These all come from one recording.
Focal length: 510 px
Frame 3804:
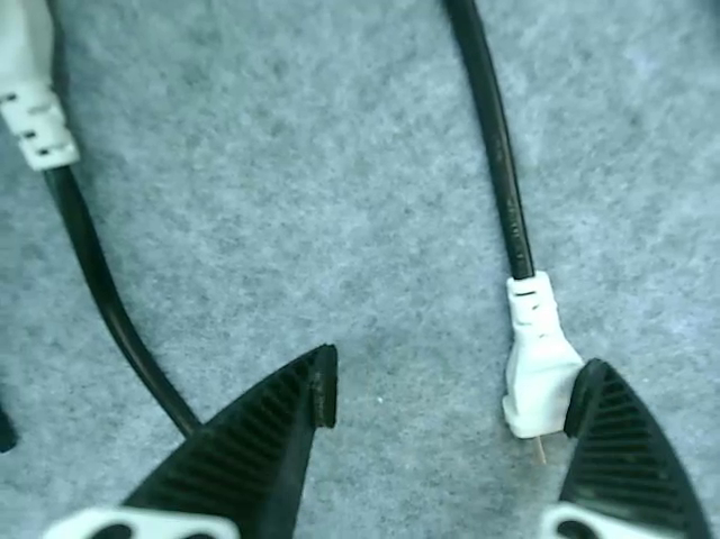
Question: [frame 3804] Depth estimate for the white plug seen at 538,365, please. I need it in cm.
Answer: 12.3 cm

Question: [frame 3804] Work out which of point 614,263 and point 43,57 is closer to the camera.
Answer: Point 43,57

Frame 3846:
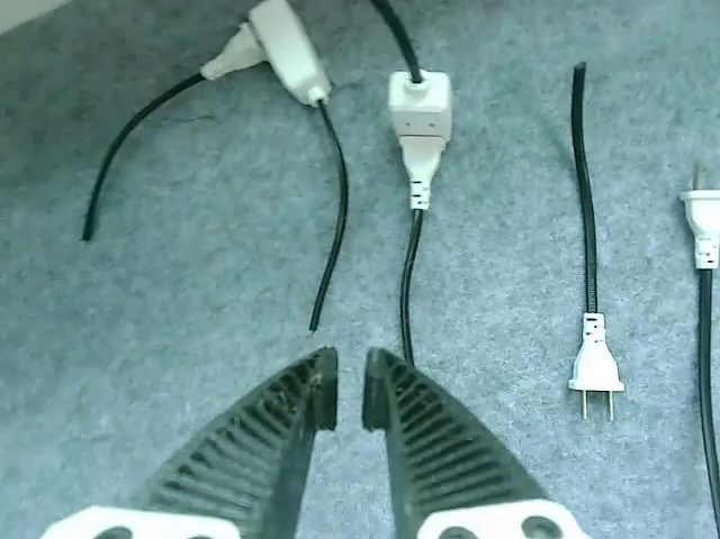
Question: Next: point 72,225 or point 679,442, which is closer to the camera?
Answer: Point 679,442

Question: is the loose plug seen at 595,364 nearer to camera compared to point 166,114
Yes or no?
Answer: Yes

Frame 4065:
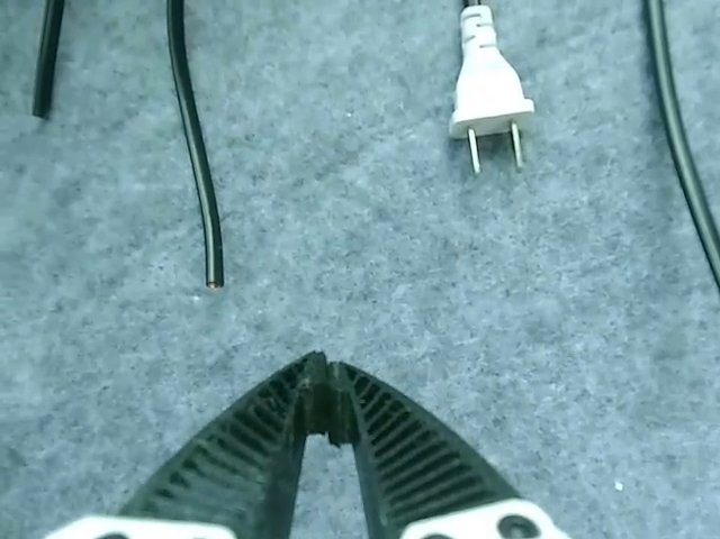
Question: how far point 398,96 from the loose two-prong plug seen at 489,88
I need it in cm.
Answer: 3.0 cm

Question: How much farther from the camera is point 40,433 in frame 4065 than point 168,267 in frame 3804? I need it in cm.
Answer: 4.2 cm

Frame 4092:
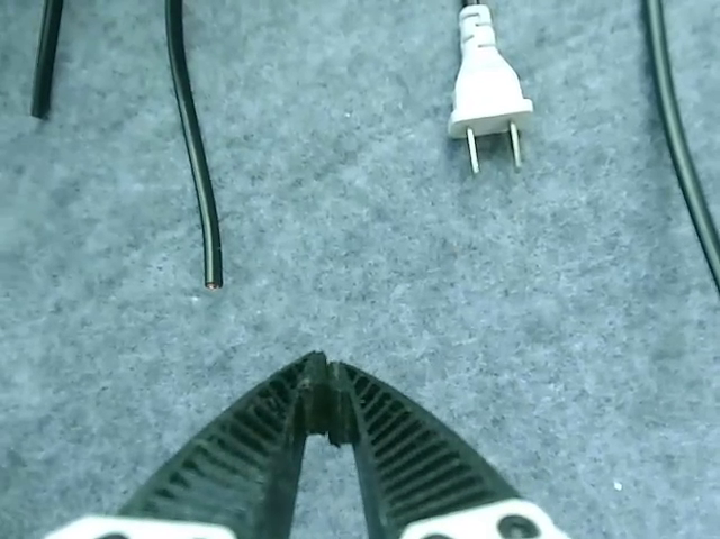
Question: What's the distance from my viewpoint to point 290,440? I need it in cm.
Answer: 9.6 cm

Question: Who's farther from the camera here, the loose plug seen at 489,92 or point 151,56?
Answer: Point 151,56

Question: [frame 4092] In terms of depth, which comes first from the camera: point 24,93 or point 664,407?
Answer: Point 664,407

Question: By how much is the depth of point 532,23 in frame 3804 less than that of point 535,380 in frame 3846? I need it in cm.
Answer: 16.2 cm

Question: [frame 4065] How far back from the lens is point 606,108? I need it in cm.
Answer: 15.8 cm

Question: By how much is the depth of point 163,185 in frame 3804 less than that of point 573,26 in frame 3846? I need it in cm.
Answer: 15.5 cm

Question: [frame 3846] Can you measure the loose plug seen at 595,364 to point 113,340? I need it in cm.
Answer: 26.6 cm

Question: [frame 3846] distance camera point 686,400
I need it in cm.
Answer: 25.6 cm

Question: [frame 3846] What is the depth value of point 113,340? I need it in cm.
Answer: 29.7 cm

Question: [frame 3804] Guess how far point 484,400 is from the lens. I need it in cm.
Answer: 13.8 cm

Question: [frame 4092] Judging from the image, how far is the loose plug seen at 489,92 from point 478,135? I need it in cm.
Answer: 1.5 cm

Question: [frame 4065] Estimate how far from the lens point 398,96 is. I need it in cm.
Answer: 16.5 cm

